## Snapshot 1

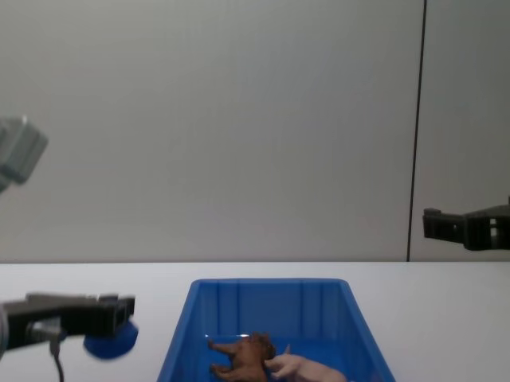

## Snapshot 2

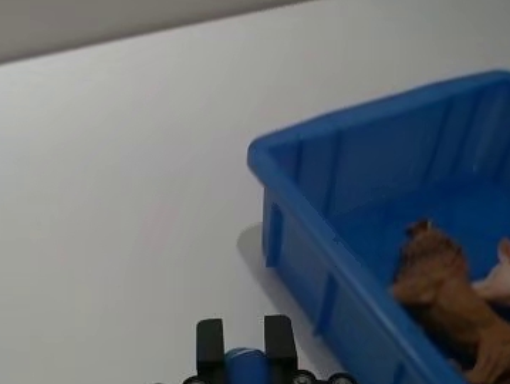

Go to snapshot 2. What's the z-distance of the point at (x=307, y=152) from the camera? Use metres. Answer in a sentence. Along the camera's viewing axis, the point at (x=307, y=152) is 0.276m out.
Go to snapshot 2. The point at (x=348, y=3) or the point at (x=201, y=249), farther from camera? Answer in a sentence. Between the point at (x=348, y=3) and the point at (x=201, y=249), the object deeper in the scene is the point at (x=348, y=3).
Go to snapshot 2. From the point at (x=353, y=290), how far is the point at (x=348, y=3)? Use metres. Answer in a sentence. A straight line from the point at (x=353, y=290) to the point at (x=348, y=3) would be 0.415m long.
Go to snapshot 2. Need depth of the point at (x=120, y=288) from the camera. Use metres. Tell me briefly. Measured from the camera, the point at (x=120, y=288) is 0.290m away.
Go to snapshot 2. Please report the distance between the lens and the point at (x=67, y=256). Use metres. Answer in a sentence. The z-distance from the camera to the point at (x=67, y=256) is 0.301m.
